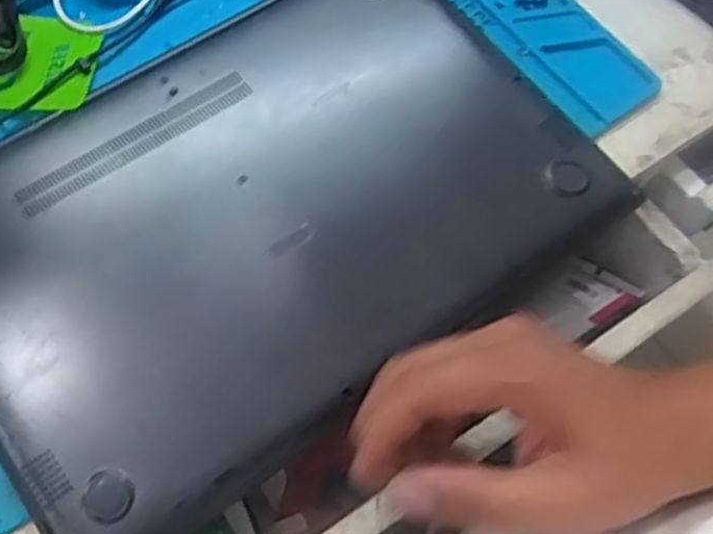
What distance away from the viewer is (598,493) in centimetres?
32.0

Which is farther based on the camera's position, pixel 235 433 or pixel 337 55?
pixel 337 55

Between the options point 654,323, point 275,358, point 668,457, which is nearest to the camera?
point 668,457

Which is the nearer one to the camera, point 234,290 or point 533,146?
point 234,290

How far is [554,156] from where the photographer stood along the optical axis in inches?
17.62

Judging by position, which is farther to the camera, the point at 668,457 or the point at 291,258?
the point at 291,258

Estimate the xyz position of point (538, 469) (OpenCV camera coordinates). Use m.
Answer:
(0.070, 0.080, 0.322)

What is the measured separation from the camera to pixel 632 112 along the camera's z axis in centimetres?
48.9

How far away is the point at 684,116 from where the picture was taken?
19.80 inches

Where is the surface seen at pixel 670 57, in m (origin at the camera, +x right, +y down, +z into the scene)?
(0.194, -0.132, 0.518)

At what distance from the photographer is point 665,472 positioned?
0.344 meters

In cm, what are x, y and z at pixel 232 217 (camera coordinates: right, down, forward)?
(-6.6, -2.6, 40.3)

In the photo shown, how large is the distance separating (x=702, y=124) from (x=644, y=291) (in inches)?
4.28

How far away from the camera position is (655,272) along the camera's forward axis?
20.57 inches

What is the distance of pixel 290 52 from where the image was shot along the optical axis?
453mm

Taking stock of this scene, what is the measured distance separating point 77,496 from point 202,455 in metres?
0.059

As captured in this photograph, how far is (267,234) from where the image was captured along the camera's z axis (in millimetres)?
399

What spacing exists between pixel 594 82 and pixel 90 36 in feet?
1.008

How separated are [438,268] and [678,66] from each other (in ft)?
0.747

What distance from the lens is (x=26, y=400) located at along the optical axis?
353mm

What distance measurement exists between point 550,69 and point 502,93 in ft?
0.142

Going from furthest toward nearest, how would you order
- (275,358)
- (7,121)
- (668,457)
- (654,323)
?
(654,323)
(7,121)
(275,358)
(668,457)
